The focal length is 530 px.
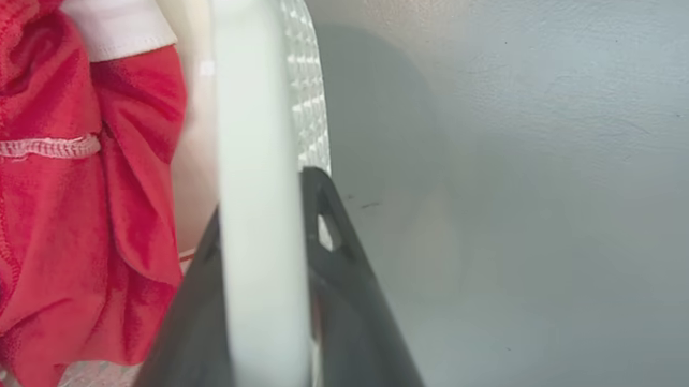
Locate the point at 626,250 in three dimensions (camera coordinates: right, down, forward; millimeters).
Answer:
(111, 22, 219)

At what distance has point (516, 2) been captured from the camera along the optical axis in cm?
21.0

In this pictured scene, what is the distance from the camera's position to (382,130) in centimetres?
23.1

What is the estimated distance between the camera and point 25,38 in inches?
6.28

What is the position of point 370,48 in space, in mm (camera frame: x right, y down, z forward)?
(11, -63, 226)

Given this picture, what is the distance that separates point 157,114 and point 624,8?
182mm

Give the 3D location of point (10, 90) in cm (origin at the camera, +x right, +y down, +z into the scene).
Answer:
(-11.0, -3.4, 16.2)

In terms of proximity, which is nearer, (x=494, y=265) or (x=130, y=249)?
(x=130, y=249)

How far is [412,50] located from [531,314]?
0.403 ft

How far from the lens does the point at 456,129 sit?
0.737 ft

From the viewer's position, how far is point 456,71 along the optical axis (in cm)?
22.0

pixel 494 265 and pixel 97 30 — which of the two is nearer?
pixel 97 30

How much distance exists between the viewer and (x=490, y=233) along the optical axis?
0.231m

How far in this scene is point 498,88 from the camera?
0.716 feet

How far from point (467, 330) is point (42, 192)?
7.16 inches

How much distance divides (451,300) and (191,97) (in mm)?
142

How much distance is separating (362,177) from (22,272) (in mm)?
141

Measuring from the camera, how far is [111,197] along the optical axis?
7.50 inches

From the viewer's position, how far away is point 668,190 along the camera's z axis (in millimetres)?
211

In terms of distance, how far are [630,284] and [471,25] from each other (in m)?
0.122

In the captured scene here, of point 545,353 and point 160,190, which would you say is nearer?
point 160,190
